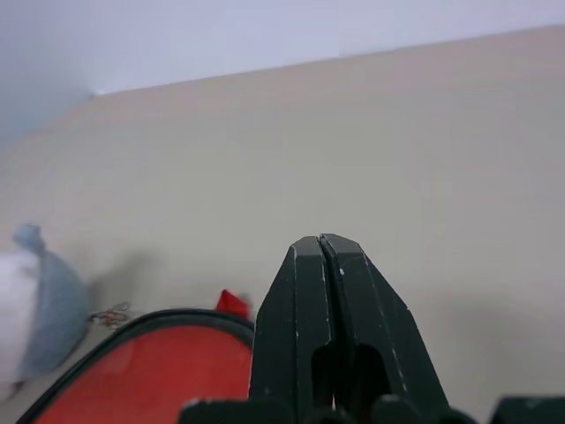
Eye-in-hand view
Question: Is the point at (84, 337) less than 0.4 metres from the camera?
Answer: Yes

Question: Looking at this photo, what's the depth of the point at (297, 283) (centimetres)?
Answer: 7.1 centimetres

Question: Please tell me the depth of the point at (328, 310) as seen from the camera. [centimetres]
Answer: 6.6 centimetres

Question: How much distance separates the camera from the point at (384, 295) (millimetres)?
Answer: 69 millimetres

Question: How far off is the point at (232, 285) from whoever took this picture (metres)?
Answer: 0.244 metres

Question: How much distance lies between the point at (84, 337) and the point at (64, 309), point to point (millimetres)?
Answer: 32 millimetres

